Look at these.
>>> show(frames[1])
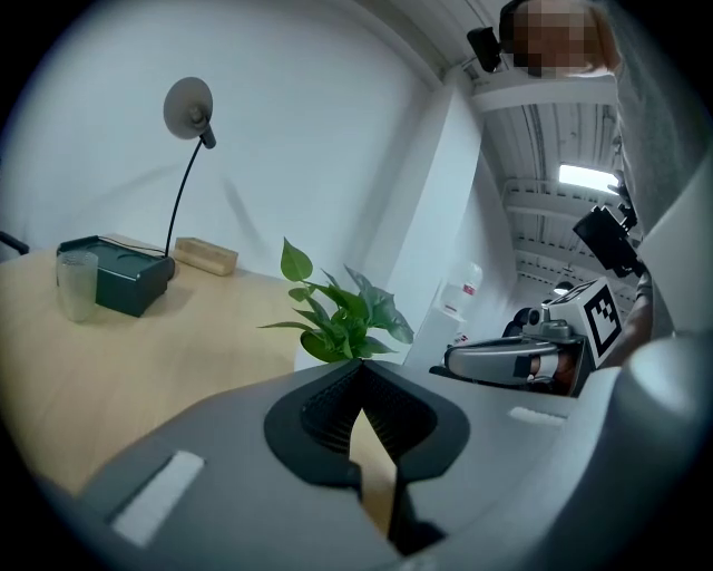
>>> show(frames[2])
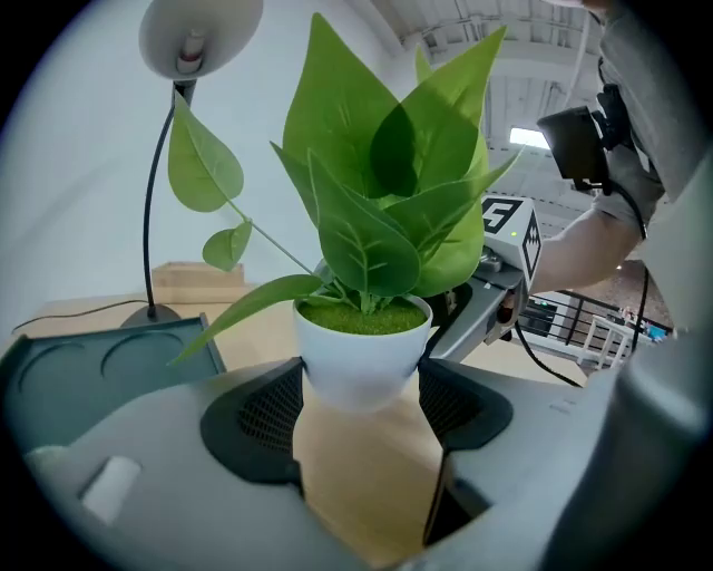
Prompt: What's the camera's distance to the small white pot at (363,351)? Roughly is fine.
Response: 6 centimeters

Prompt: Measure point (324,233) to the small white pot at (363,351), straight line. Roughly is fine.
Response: 5 centimeters

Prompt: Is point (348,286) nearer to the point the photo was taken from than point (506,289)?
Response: yes

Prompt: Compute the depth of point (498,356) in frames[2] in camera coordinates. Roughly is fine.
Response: 30 centimeters

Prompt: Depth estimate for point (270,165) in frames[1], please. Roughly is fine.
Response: 60 centimeters

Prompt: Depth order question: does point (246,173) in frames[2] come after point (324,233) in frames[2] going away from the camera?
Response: yes

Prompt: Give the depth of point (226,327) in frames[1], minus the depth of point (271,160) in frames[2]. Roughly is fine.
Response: -18 centimeters

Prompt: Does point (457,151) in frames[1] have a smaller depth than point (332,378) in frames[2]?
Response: no

